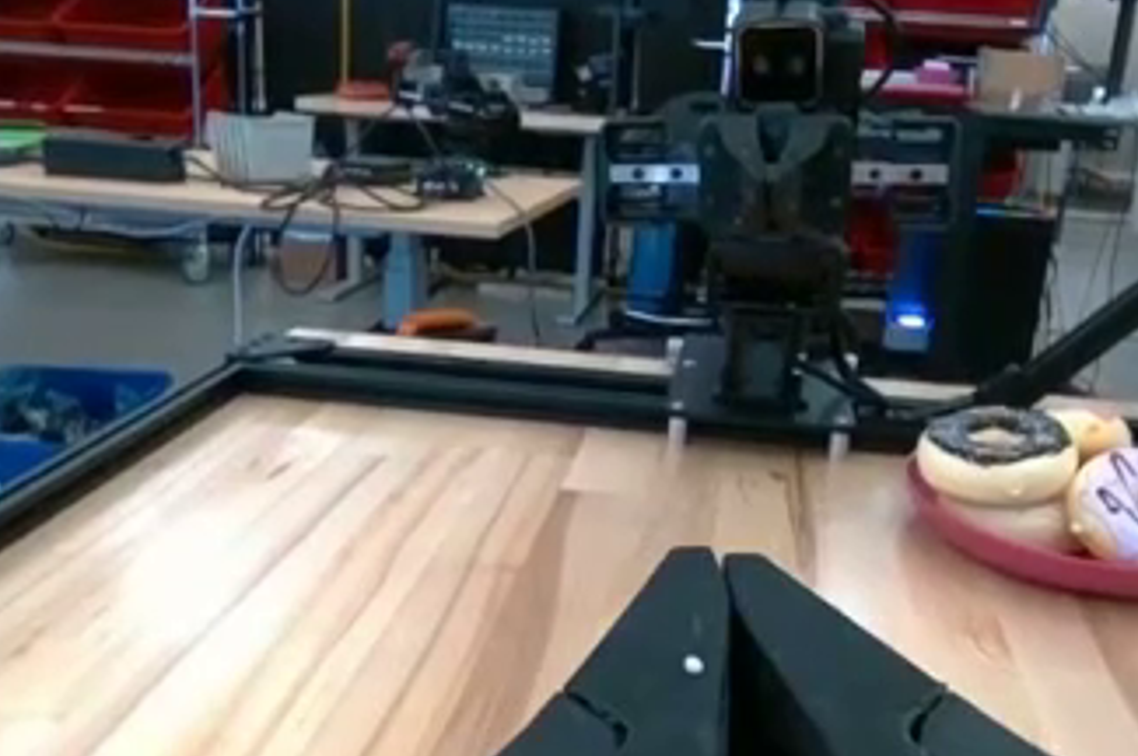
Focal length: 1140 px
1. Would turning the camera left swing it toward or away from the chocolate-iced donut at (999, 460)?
away from
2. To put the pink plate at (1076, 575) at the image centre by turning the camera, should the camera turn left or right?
right
